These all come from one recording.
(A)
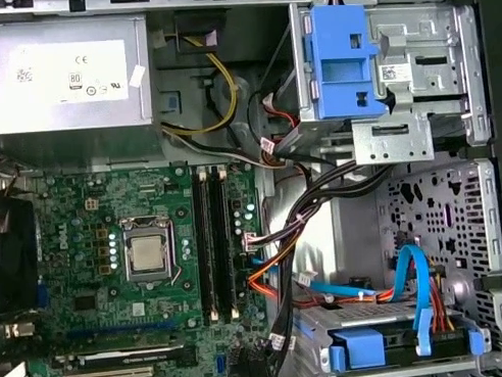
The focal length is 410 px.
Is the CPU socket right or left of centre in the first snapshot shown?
left
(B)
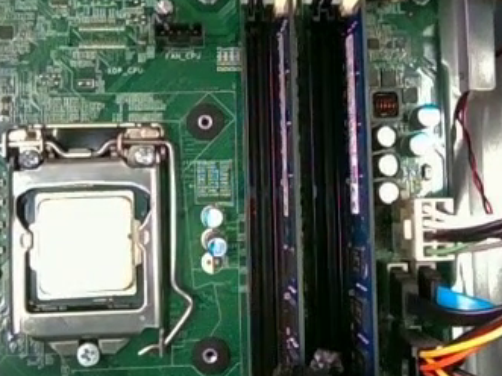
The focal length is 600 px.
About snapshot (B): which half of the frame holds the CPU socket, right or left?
left
